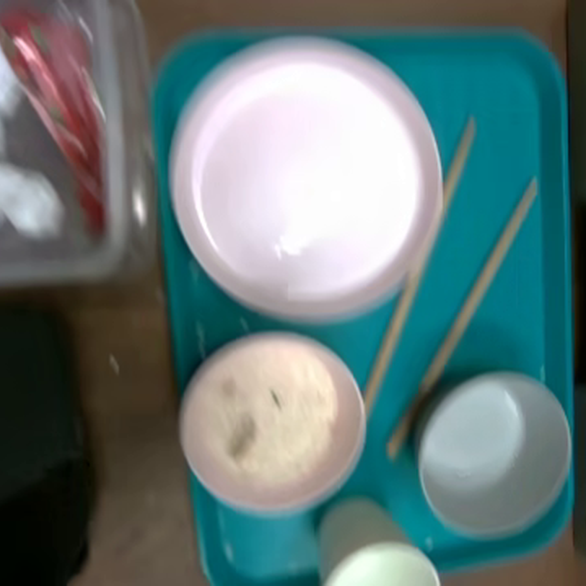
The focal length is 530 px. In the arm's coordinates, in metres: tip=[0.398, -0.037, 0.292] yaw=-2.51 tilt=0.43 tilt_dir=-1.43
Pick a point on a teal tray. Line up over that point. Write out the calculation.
Teal tray: at (482, 74)
Going straight down, the gripper lands at: (253, 310)
Error right in the picture ~ 0.169 m
Error up in the picture ~ 0.177 m
Picture right, in the arm's axes = (cos(yaw), sin(yaw)) = (cos(-2.51), sin(-2.51)) = (-0.807, -0.590)
Picture up, in the arm's axes = (-sin(yaw), cos(yaw)) = (0.590, -0.807)
Move = error right * picture right + error up * picture up = 0.169 * (-0.807, -0.590) + 0.177 * (0.590, -0.807) = (-0.032, -0.243) m
Target = tip + move = (0.398, -0.037) + (-0.032, -0.243) = (0.366, -0.280) m
Distance to move = sqrt((-0.032)**2 + (-0.243)**2) = 0.245 m
Lined up already (within 0.02 m)? 0.245 >= 0.02, so no
